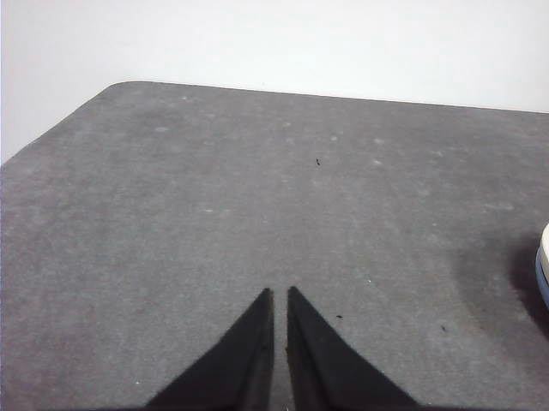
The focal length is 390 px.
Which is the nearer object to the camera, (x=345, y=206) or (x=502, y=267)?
(x=502, y=267)

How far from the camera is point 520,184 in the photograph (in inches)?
18.58

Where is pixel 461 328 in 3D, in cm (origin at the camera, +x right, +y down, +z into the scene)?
(12.6, 8.6, 27.3)

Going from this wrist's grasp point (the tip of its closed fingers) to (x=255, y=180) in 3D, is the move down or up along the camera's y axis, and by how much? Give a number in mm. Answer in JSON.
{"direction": "up", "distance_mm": 58}

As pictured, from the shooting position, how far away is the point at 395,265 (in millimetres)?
326

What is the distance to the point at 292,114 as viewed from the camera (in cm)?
62.4

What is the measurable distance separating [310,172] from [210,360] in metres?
0.386

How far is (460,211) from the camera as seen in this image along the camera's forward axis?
40.6 cm

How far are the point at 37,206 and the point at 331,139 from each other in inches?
14.30

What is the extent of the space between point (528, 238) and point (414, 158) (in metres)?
0.178

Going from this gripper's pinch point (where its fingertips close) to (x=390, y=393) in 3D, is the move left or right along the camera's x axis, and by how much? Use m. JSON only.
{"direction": "right", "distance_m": 0.019}

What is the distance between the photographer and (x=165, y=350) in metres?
0.240

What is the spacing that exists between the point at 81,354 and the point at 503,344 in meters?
0.270

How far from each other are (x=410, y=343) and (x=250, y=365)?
0.209 meters

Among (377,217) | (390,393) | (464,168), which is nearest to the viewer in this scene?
(390,393)

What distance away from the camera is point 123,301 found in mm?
270

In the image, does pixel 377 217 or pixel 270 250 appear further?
pixel 377 217

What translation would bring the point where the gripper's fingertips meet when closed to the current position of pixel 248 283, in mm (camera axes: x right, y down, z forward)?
(-26, 29, 171)

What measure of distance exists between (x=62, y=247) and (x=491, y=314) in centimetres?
33.3

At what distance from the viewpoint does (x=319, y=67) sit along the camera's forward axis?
0.685 m

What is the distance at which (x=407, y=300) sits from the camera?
292mm

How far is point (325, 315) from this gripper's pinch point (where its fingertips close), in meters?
0.160

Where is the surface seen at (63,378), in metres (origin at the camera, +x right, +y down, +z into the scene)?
(-0.123, 0.097, 0.220)

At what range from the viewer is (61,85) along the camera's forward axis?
697 millimetres

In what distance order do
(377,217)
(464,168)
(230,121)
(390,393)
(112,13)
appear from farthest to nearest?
(112,13), (230,121), (464,168), (377,217), (390,393)

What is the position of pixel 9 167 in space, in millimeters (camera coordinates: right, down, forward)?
(-286, -41, 412)

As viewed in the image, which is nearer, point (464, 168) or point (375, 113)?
point (464, 168)
